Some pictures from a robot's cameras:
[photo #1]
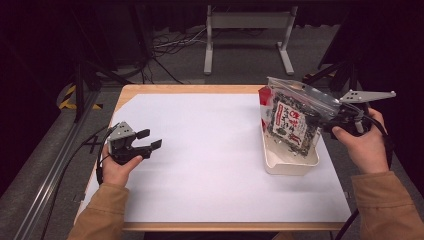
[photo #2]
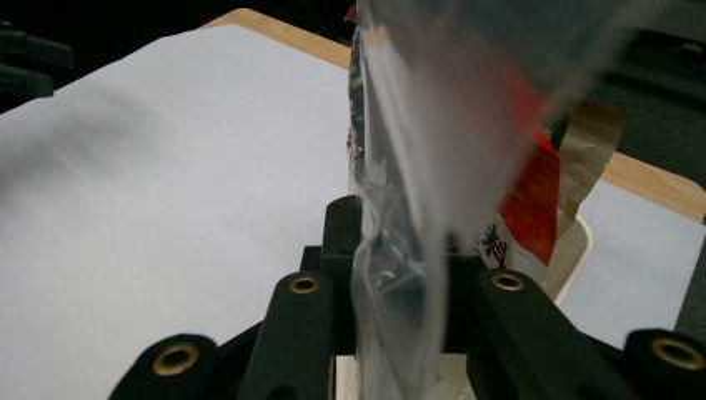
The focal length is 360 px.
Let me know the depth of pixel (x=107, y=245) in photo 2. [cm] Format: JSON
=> {"value_cm": 36.3}
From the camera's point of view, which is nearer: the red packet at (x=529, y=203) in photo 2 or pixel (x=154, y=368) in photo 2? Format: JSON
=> {"value": "pixel (x=154, y=368) in photo 2"}
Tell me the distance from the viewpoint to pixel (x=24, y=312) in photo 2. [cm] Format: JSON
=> {"value_cm": 32.4}
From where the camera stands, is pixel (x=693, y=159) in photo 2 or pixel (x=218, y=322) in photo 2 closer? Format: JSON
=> {"value": "pixel (x=218, y=322) in photo 2"}
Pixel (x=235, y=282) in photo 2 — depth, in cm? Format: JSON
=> {"value_cm": 33.0}
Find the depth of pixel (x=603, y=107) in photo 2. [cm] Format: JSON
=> {"value_cm": 17.3}
